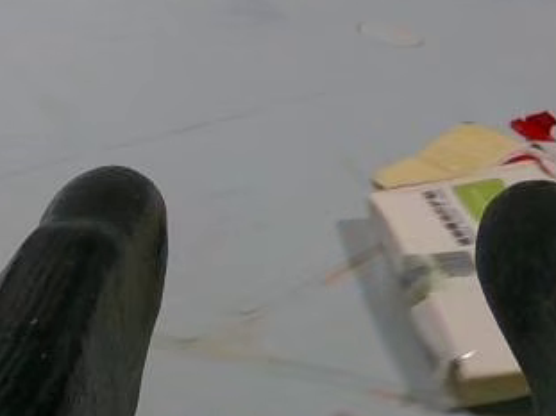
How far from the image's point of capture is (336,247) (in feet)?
0.933

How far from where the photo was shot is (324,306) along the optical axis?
0.831ft

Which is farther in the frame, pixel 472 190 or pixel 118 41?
pixel 118 41

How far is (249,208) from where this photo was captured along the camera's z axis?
0.973 feet

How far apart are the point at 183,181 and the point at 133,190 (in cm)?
20.9

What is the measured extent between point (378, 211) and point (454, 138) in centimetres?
9.2

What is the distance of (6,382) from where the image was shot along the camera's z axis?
0.061 metres

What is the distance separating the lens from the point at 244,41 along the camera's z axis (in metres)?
0.464

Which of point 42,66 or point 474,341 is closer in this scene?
point 474,341

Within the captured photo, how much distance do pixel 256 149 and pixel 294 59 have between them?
0.130 m

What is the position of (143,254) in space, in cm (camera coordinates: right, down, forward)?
(-1.7, 0.6, 9.2)

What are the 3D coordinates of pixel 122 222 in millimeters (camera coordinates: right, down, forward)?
(-18, 2, 85)

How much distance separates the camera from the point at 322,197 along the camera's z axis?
31.3cm

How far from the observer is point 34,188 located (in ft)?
0.924

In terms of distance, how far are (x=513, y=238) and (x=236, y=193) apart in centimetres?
21.3

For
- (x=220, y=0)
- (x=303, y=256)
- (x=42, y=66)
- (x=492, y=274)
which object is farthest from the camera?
(x=220, y=0)

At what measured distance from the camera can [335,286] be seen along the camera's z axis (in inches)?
10.39

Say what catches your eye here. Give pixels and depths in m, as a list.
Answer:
- flattened carton (435, 313): 0.235 m
